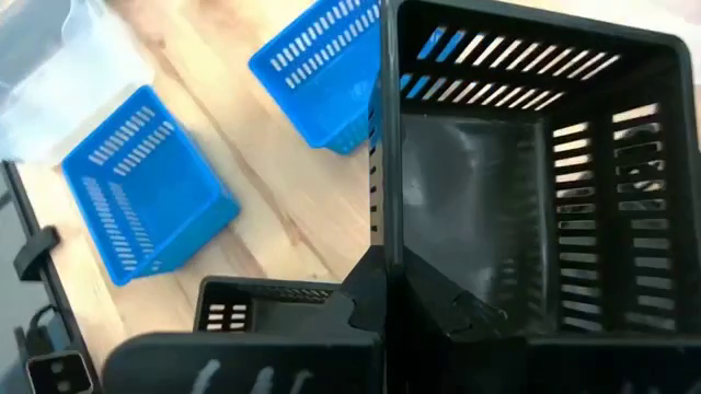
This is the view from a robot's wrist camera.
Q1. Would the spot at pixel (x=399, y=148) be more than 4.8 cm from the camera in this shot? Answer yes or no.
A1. yes

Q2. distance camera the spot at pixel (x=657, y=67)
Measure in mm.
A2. approximately 126 mm

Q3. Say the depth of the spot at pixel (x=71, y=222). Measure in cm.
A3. approximately 37.2 cm

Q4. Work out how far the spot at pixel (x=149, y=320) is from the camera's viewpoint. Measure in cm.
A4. approximately 31.3 cm

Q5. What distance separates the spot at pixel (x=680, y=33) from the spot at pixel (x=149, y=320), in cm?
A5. approximately 47.4 cm

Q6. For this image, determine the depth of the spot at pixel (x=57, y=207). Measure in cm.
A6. approximately 38.4 cm

